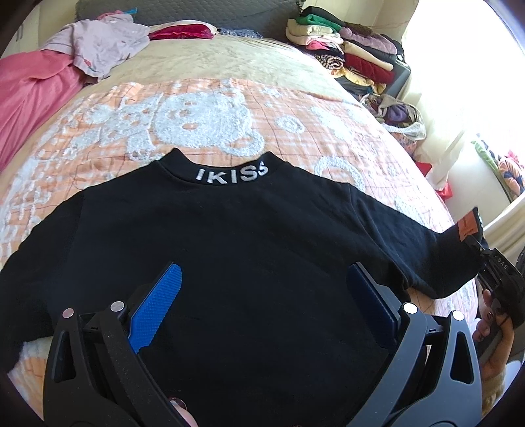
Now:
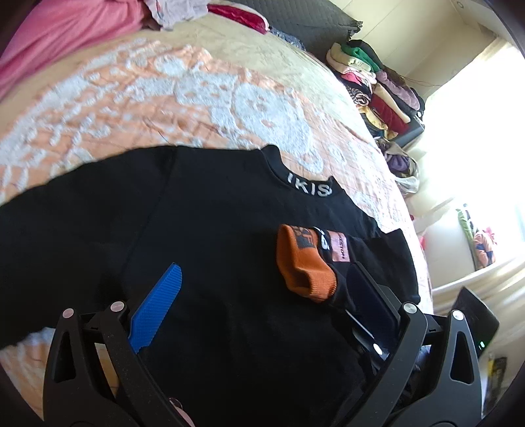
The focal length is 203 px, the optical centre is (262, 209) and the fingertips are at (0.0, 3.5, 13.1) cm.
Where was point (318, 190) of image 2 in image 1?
[241, 175]
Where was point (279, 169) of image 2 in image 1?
[183, 170]
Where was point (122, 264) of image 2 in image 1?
[46, 298]
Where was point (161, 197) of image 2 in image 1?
[73, 237]
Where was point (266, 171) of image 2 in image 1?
[167, 179]
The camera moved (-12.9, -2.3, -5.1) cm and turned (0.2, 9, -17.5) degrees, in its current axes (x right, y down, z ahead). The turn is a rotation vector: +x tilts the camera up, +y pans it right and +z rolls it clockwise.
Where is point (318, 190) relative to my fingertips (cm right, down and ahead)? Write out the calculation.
In image 1: (241, 175)
Lens distortion: small
With the camera's turn undone = (241, 175) rotated by (-0.2, -9, 17.5) degrees = (220, 165)
Disparity in x = 220 - 318 = -98 px
Pixels from centre = 220 - 262 = -42 px
Depth = (focal length × move right - pixels from centre × move ahead) / disparity = (203 × (-12.9) - (-42) × (-5.1)) / (-98) = (-2618.7 - 214.2) / (-98) = -2832.9 / (-98) = 28.9 cm
Right of the camera ≈ 8.3 cm
Down from the camera ≈ -2.8 cm
From the fingertips = (right, down, depth) - fingertips = (8.3, -2.8, 28.9) - (0.0, 3.5, 13.1) = (8.3, -6.3, 15.8) cm
Between the fingers? no
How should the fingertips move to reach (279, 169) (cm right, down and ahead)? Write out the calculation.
In image 1: (183, 170)
Lens distortion: small
With the camera's turn undone = (183, 170) rotated by (-0.2, -9, 17.5) degrees = (161, 139)
Disparity in x = 161 - 279 = -118 px
Pixels from centre = 161 - 262 = -101 px
Depth = (focal length × move right - pixels from centre × move ahead) / disparity = (203 × (-12.9) - (-101) × (-5.1)) / (-118) = (-2618.7 - 515.1) / (-118) = -3133.8 / (-118) = 26.6 cm
Right of the camera ≈ 2.3 cm
Down from the camera ≈ -5.4 cm
From the fingertips = (right, down, depth) - fingertips = (2.3, -5.4, 26.6) - (0.0, 3.5, 13.1) = (2.3, -8.9, 13.5) cm
Between the fingers? no
